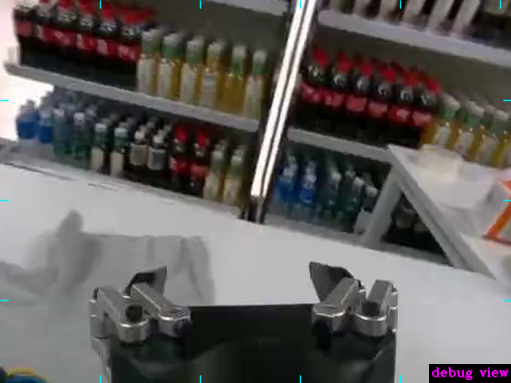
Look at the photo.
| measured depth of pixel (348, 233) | 1.32 m |
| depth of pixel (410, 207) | 1.30 m |
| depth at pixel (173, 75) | 1.17 m |
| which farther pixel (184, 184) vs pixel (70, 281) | Pixel (184, 184) |
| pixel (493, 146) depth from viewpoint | 1.19 m |
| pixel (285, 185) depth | 1.26 m |
